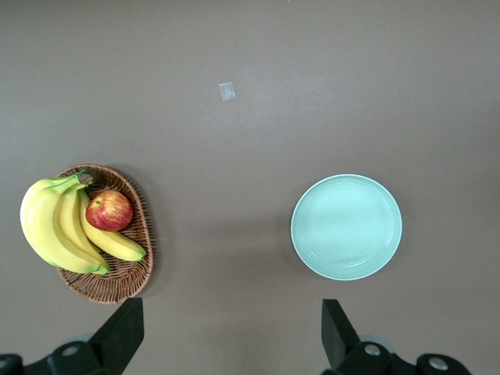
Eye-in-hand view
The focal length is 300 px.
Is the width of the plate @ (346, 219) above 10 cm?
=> yes
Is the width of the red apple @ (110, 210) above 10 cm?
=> no
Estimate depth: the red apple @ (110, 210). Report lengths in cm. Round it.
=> Looks like 53 cm.
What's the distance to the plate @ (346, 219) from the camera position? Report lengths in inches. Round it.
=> Looks like 22 in.
